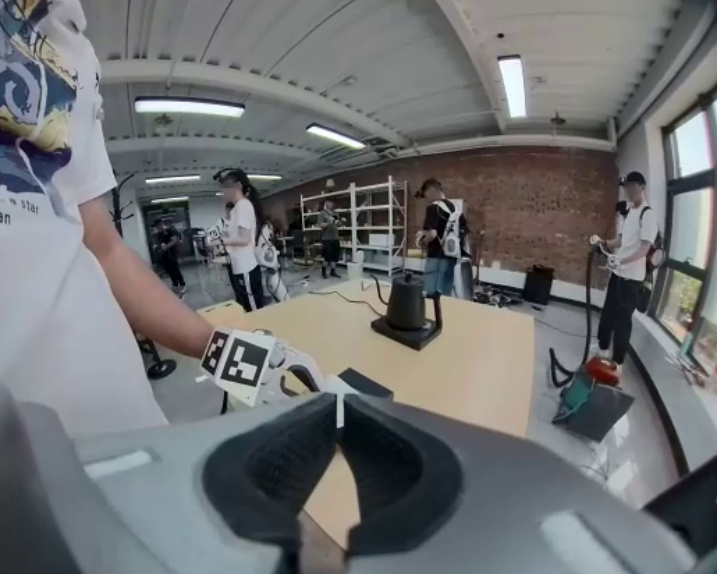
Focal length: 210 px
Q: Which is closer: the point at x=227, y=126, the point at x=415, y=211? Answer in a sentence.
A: Measured from the camera, the closer of the point at x=227, y=126 and the point at x=415, y=211 is the point at x=227, y=126.
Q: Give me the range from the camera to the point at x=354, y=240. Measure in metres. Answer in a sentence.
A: The distance from the camera to the point at x=354, y=240 is 4.63 m.
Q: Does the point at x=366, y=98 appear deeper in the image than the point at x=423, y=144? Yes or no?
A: No
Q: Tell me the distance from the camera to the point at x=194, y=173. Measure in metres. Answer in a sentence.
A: Measured from the camera, the point at x=194, y=173 is 3.63 m away.
